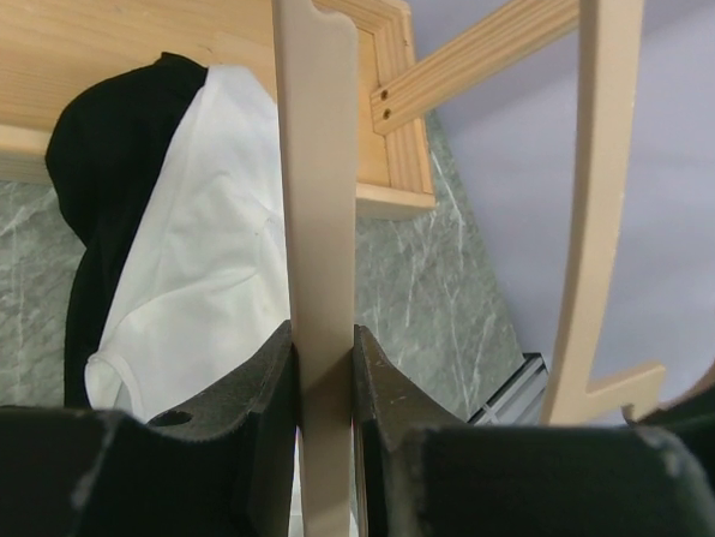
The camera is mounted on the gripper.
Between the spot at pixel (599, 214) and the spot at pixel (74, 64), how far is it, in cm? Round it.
36 cm
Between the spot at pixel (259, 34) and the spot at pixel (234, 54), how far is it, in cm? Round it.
4 cm
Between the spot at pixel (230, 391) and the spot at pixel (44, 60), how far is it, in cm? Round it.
34 cm
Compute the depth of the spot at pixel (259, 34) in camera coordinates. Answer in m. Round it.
0.44 m
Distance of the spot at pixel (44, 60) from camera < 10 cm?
no
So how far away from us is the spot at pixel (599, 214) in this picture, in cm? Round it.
14 cm
